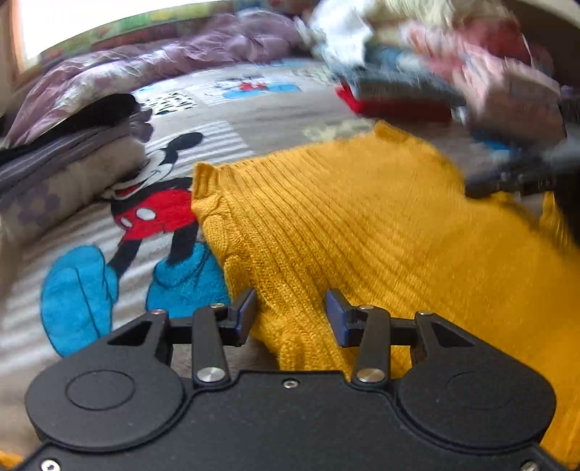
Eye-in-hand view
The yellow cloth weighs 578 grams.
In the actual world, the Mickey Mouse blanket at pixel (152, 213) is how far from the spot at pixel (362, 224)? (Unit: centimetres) 18.7 cm
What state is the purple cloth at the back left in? It is crumpled in a loose heap.
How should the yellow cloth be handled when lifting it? Pinch it gently by an edge and lift slowly so it doesn't snag or bunch up.
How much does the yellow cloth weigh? The yellow cloth weighs 578 grams.
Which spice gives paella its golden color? Saffron
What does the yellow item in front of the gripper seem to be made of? Soft fabric
